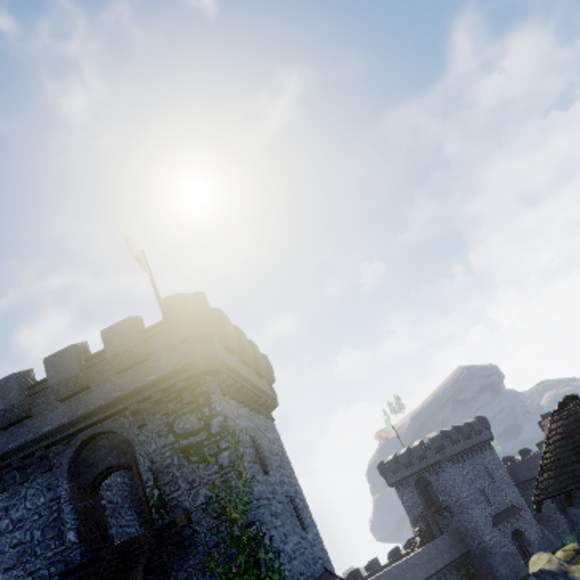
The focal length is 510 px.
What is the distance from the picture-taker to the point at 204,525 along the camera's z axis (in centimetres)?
1709

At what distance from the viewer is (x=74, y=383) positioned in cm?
1915

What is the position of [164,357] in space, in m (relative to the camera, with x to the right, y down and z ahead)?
(-4.76, 2.72, 19.20)

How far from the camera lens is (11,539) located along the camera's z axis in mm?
18254

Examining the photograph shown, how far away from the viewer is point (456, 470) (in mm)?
58559

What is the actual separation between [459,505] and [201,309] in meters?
50.5

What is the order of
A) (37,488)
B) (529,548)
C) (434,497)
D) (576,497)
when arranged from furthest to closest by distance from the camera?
1. (434,497)
2. (529,548)
3. (576,497)
4. (37,488)

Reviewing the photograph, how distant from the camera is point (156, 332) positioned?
64.2 ft

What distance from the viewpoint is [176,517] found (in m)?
17.0

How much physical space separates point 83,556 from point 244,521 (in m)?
5.92

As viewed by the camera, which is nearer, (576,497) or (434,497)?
(576,497)

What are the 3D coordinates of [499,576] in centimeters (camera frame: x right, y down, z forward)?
(2237, 3101, 5266)

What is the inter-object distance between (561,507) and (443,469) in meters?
38.4

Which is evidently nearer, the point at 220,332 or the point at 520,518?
the point at 220,332

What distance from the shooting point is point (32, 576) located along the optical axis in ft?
57.8

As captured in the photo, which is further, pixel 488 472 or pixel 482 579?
pixel 488 472

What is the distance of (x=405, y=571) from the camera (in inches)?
2000

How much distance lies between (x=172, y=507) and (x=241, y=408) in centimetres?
520

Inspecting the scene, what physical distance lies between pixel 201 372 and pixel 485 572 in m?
52.0

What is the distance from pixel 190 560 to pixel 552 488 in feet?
54.0

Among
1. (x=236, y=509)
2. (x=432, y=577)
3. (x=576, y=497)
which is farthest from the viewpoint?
(x=432, y=577)

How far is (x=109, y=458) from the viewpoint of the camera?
19.2 metres

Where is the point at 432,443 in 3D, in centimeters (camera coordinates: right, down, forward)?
(1672, 1857, 5892)
